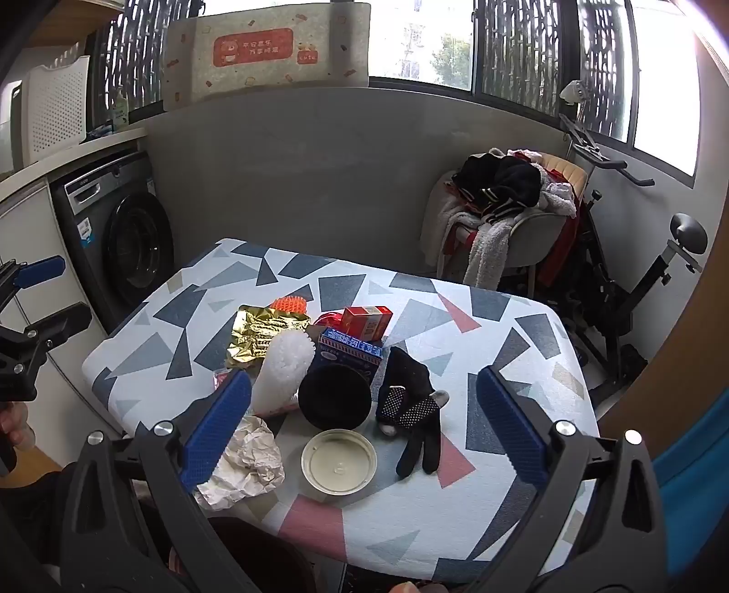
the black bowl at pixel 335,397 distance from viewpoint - 33.1 centimetres
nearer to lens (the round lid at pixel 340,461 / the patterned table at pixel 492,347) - The round lid
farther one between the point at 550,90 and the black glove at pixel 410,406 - The point at 550,90
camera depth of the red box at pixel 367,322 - 43.9 centimetres
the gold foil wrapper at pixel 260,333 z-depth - 40.7 centimetres
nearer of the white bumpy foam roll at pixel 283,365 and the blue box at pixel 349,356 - The white bumpy foam roll
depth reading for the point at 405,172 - 122.8 centimetres
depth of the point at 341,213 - 130.1 centimetres
